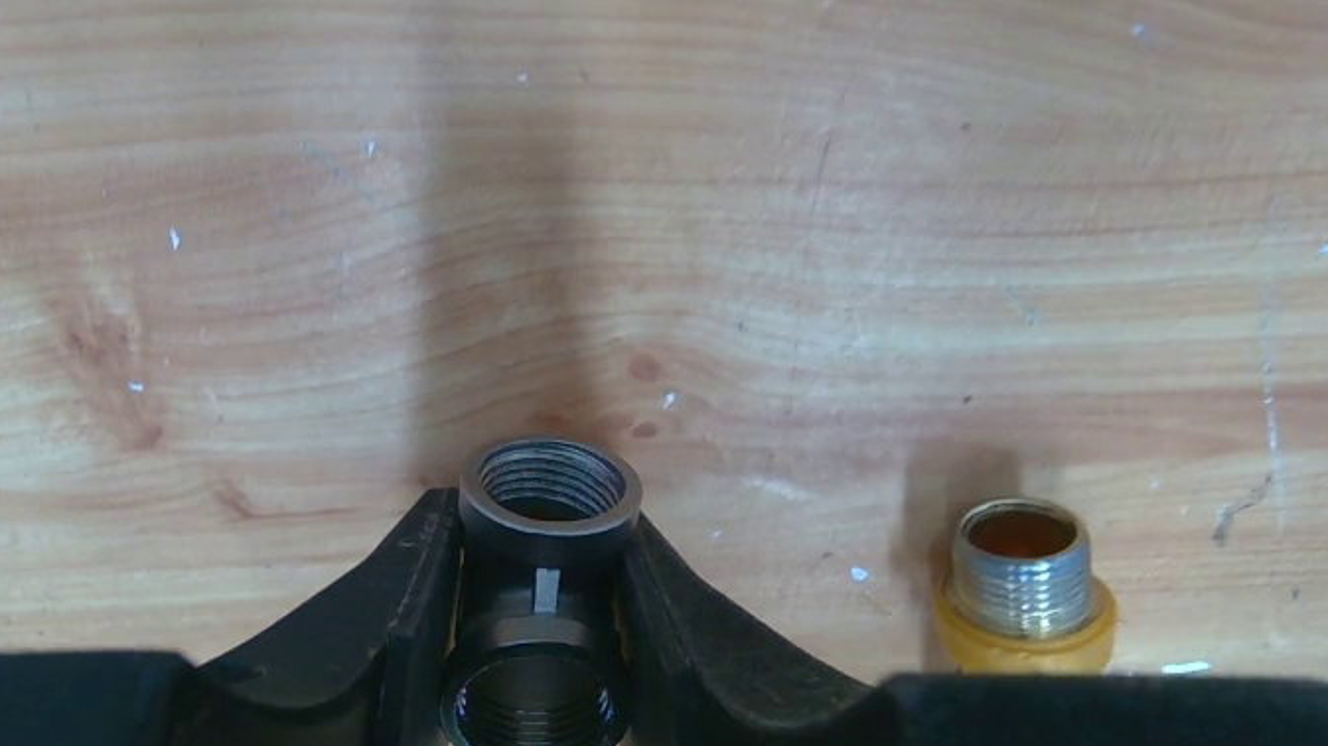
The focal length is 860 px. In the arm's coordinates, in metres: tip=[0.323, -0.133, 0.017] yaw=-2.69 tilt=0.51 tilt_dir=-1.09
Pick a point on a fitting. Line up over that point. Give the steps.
Fitting: at (1025, 608)
Spot straight below the gripper: (539, 525)
Error right in the picture ≈ 0.078 m
Error up in the picture ≈ -0.004 m
Picture right, in the arm's axes = (cos(yaw), sin(yaw)) = (cos(-2.69), sin(-2.69)) = (-0.900, -0.436)
Picture up, in the arm's axes = (-sin(yaw), cos(yaw)) = (0.436, -0.900)
Move = error right × picture right + error up × picture up = 0.078 × (-0.900, -0.436) + (-0.004) × (0.436, -0.900) = (-0.072, -0.030) m
Goal = tip + move = (0.323, -0.133) + (-0.072, -0.030) = (0.251, -0.163) m
Distance to move = √((-0.072)² + (-0.030)²) = 0.078 m
Lined up before moving (within 0.02 m)? 0.078 ≥ 0.02, so no
